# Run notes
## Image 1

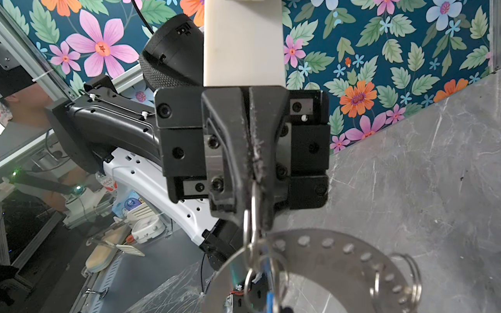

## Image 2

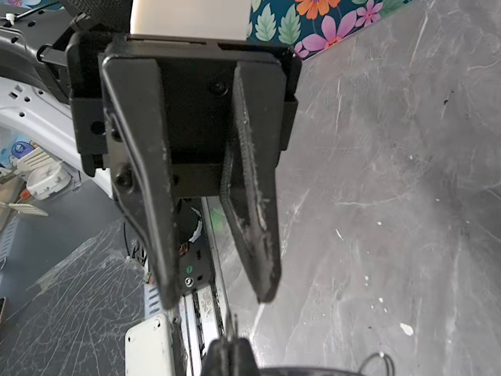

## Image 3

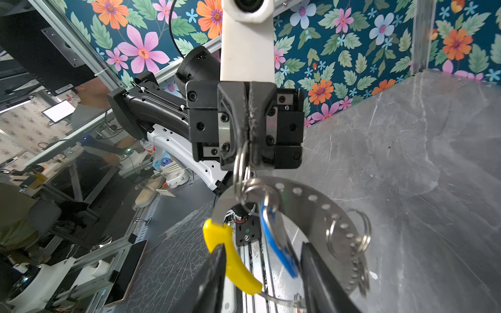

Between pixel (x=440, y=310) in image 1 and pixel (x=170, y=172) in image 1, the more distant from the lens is pixel (x=440, y=310) in image 1.
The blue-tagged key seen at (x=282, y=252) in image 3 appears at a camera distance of 8.4cm.
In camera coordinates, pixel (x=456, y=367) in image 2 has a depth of 35.8cm.
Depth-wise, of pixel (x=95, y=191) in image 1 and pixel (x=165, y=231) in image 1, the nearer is pixel (x=165, y=231) in image 1.
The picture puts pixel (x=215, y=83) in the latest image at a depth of 13.9cm.
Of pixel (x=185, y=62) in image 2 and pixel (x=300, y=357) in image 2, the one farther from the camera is pixel (x=300, y=357) in image 2.
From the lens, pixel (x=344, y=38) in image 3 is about 62.2cm away.
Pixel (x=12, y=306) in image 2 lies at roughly 63.0cm from the camera.
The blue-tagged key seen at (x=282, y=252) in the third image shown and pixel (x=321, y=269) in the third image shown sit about 2.1cm from each other.
